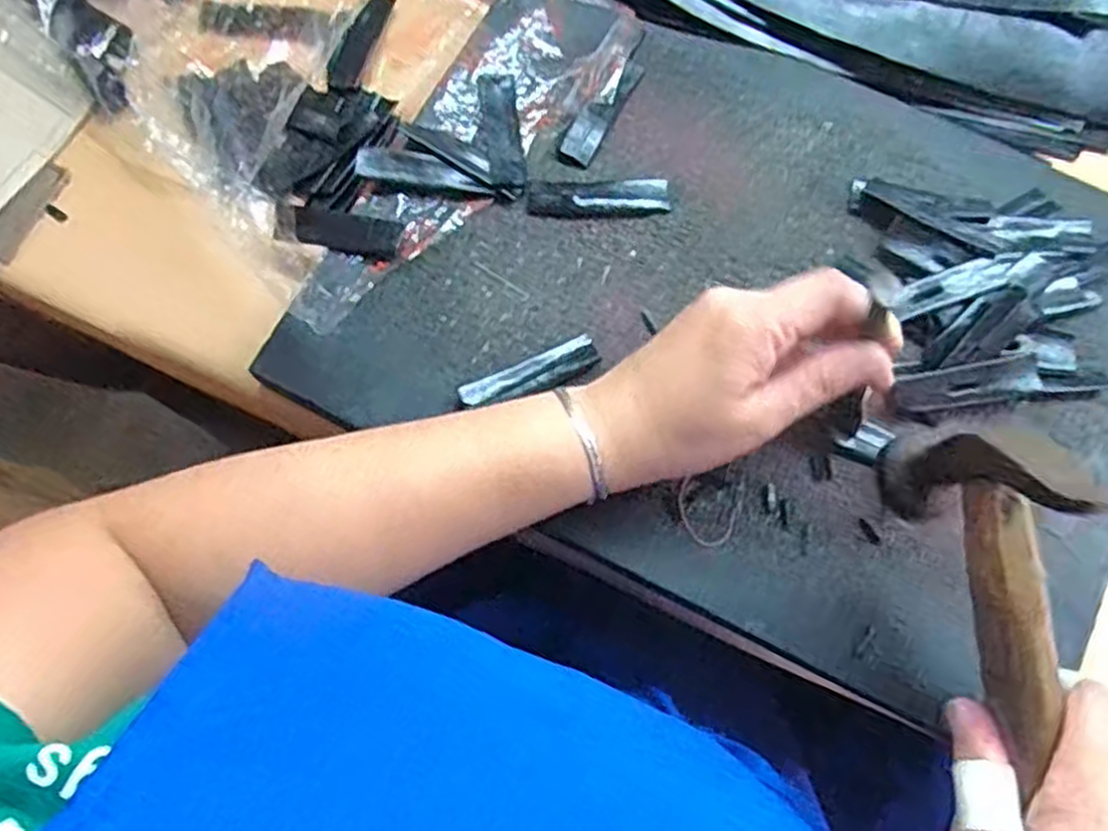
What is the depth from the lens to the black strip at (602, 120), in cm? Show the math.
Opposite edges: (630, 62), (568, 164)
Real span parallel to the image plane ≈ 6.4 cm
Span in the image = √((630 - 568)² + (164 - 62)²) = 119 px
Focal length ≈ 780 px
Depth = focal length × real span / span in the image = 780 × 6.4 / 119 = 41.9 cm
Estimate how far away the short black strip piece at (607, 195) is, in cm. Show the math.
Opposite edges: (525, 199), (670, 197)
Real span parallel to the image plane ≈ 7.5 cm
Span in the image = √((670 - 525)² + (199 - 197)²) = 145 px
Depth = focal length × real span / span in the image = 780 × 7.5 / 145 = 40.3 cm
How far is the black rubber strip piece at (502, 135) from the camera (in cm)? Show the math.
Opposite edges: (491, 74), (509, 195)
Real span parallel to the image plane ≈ 6.4 cm
Span in the image = √((509 - 491)² + (195 - 74)²) = 122 px
Depth = focal length × real span / span in the image = 780 × 6.4 / 122 = 40.9 cm
